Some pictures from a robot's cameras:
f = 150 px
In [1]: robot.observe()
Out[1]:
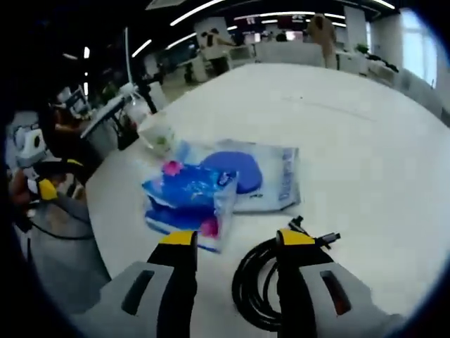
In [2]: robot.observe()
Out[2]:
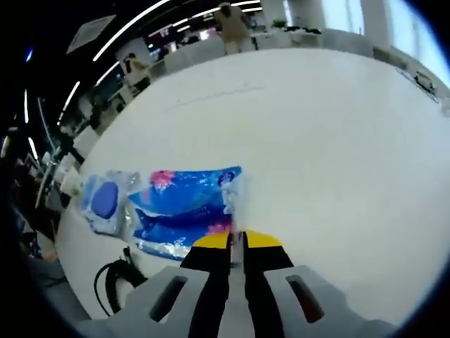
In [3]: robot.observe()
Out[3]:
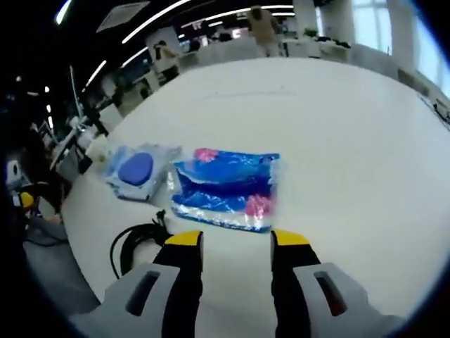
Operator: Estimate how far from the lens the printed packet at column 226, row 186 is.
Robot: 6.5 in
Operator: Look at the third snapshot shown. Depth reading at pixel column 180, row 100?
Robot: 18.3 in
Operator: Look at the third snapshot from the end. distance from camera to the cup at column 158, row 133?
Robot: 10.0 in
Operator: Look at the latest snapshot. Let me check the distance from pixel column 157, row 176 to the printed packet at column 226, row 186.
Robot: 4.9 in
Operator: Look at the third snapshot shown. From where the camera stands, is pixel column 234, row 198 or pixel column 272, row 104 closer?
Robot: pixel column 234, row 198
